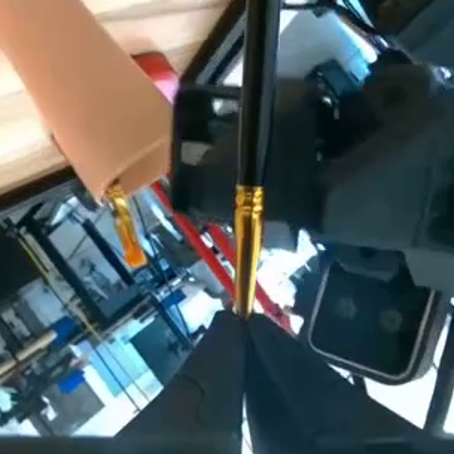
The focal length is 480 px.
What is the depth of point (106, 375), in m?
2.93
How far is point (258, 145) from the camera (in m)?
0.10
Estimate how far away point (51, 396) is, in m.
3.07
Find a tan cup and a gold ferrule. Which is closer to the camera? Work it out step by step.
Tan cup: at (104, 109), depth ~ 27.5 cm
Gold ferrule: at (249, 194), depth ~ 10.2 cm
Comparison: 10.2 < 27.5
Closer: gold ferrule
